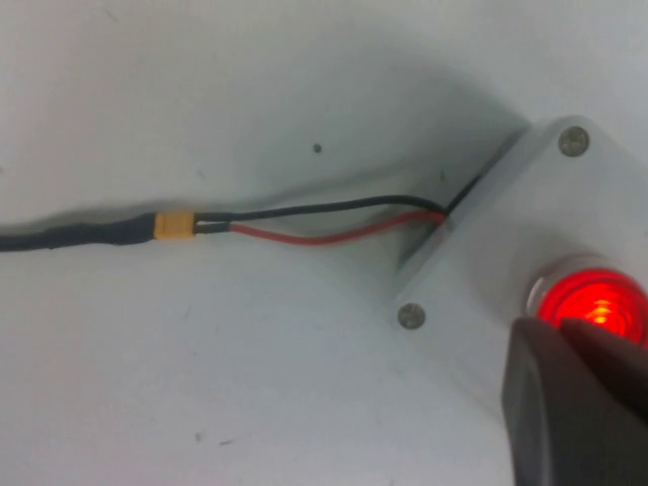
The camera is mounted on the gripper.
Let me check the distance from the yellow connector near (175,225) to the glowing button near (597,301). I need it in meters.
0.160 meters.
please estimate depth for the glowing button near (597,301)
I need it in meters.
0.147 meters.
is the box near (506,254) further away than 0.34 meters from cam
Nope.
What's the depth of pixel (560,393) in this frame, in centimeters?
6.9 centimeters.
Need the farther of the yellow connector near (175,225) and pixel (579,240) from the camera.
The yellow connector near (175,225).
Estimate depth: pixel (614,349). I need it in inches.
3.6 inches.
